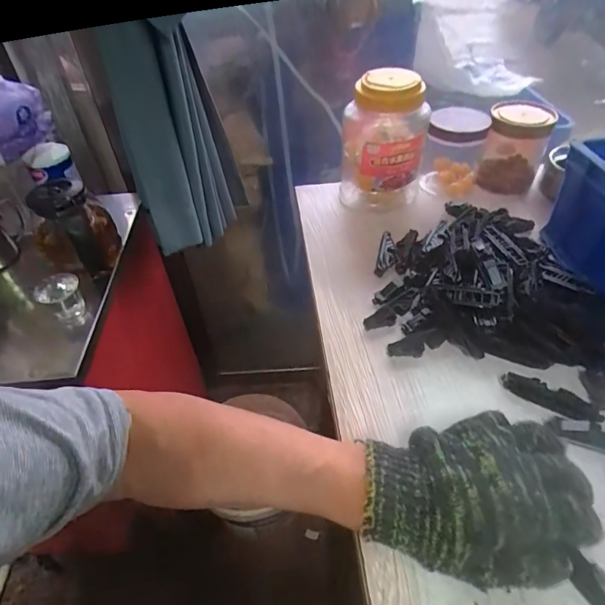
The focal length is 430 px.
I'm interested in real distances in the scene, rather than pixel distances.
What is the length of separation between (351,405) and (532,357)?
0.595ft

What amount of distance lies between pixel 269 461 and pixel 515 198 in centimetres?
54.0

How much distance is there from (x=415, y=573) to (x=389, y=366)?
18.2 centimetres

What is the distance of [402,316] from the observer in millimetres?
472

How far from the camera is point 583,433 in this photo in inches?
14.09

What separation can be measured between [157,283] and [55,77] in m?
0.457

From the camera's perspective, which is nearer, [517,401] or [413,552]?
[413,552]

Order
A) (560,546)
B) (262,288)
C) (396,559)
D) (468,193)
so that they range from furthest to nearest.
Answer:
(262,288)
(468,193)
(396,559)
(560,546)

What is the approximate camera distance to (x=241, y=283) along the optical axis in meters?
1.526

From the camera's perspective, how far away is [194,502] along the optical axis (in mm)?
332

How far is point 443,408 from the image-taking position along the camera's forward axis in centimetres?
40.3

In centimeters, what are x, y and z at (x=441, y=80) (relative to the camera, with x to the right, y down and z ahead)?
(39.7, -63.3, 123.4)

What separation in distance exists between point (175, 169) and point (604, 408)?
65.2cm

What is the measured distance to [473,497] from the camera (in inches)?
11.02

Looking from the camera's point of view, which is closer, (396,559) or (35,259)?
(396,559)

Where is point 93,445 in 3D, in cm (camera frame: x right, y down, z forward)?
(-14.3, 9.8, 29.6)

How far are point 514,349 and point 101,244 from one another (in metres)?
0.532

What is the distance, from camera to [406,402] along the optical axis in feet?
1.343

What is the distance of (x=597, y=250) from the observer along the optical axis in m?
0.472

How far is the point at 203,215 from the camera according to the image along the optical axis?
0.860 meters

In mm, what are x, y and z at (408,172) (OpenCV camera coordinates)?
(146, -181, 599)

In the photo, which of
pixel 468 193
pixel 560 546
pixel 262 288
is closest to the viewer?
pixel 560 546

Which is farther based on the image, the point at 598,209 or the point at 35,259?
the point at 35,259
